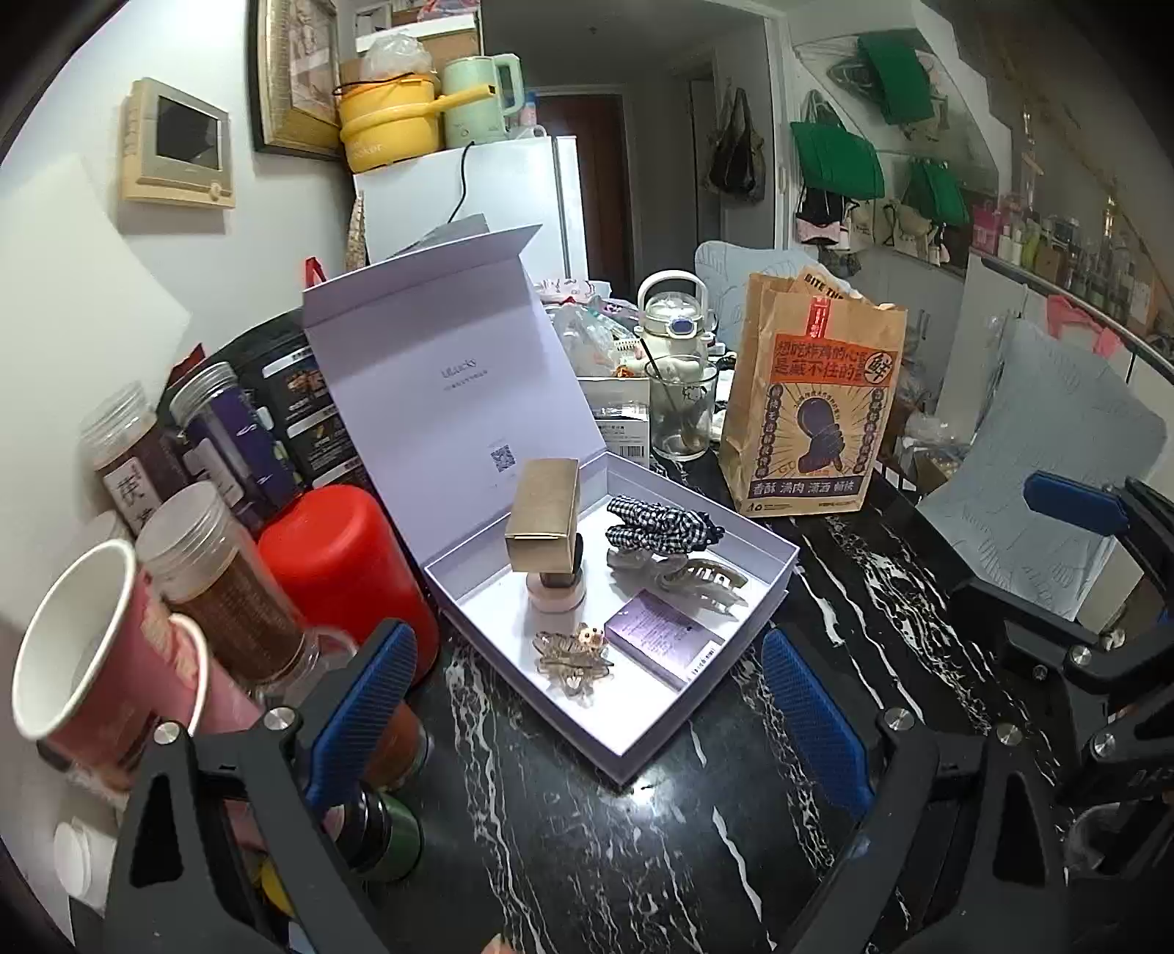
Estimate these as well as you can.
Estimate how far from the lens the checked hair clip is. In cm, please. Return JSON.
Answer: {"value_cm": 33}
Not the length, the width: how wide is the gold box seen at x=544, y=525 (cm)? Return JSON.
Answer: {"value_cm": 5}
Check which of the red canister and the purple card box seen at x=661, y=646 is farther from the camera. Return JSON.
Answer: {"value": "purple card box"}
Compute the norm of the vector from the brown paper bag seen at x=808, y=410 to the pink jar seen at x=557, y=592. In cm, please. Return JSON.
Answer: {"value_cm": 28}
